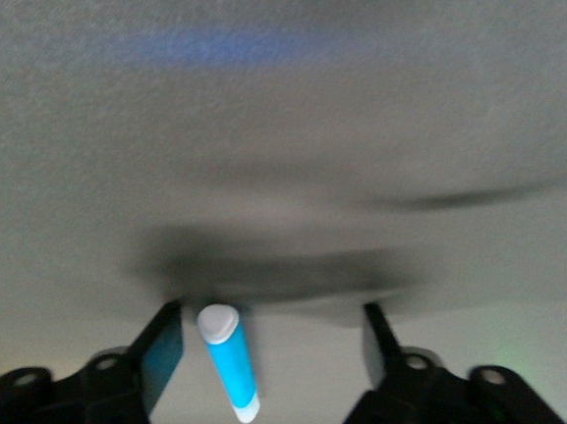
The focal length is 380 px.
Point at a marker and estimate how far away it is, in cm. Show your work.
Position in the image: (229, 359)
Edges: (215, 369), (249, 357)
Apparent size = sqrt((249 - 215)**2 + (369 - 357)**2) = 36 px
Physical size ~ 1.4 cm
Depth = focal length * physical size / apparent size = 380 * 1.4 / 36 = 14.8 cm
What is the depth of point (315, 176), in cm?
9.5
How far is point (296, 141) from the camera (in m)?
0.087
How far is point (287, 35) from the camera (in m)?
0.070
